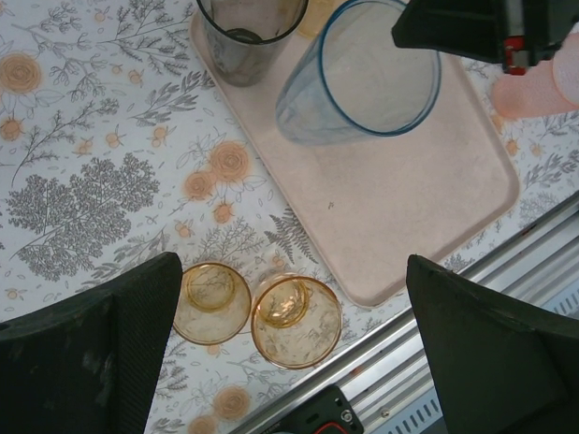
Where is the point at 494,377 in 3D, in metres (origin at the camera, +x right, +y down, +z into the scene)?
(0.047, 0.037, 0.083)

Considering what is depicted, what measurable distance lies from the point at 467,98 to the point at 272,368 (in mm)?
400

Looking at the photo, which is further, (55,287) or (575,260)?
(575,260)

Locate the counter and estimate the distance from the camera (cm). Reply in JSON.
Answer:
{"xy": [88, 130], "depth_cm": 36.9}

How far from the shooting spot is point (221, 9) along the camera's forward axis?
0.344m

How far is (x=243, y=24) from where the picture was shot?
1.244 feet

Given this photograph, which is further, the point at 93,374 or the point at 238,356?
the point at 238,356

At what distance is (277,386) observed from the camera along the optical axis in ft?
1.363

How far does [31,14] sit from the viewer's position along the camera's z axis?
35.6cm

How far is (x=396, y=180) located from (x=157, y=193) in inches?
10.64

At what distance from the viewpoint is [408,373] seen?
17.64 inches

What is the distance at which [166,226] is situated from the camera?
0.387m

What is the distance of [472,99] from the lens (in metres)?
0.449

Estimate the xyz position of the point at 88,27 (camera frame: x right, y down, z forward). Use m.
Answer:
(-0.204, -0.192, 0.367)

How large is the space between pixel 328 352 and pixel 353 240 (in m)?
0.140

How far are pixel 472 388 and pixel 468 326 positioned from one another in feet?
0.050

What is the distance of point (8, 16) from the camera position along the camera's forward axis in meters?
0.352

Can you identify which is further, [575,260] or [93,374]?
[575,260]
